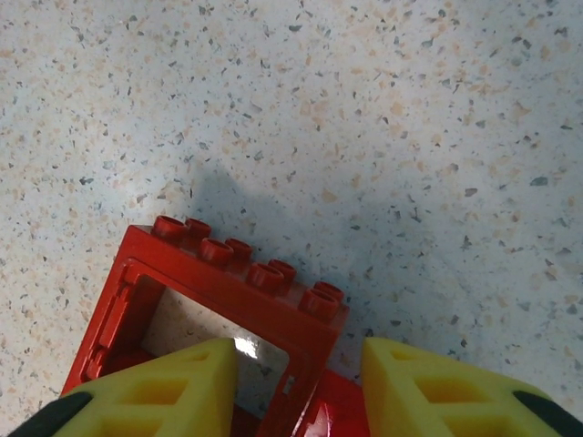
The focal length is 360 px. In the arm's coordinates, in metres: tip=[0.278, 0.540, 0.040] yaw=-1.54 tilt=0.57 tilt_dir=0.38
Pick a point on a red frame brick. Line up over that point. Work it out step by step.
Red frame brick: pixel (228, 273)
Spot straight below the gripper: (298, 354)
Gap right in the image ≈ -0.017 m
Gap up in the image ≈ 0.022 m
Image right, in the arm's axes = (cos(yaw), sin(yaw)) = (cos(-1.54), sin(-1.54)) = (0.031, -1.000)
Image up, in the arm's axes = (-sin(yaw), cos(yaw)) = (1.000, 0.031)
Move = gap right × image right + gap up × image up = -0.017 × (0.031, -1.000) + 0.022 × (1.000, 0.031) = (0.021, 0.018) m
Goal = tip + move = (0.278, 0.540) + (0.021, 0.018) = (0.299, 0.558) m
Distance to move = √(0.021² + 0.018²) = 0.028 m
Lined up to begin with (within 0.02 m)? 0.028 ≥ 0.02, so no
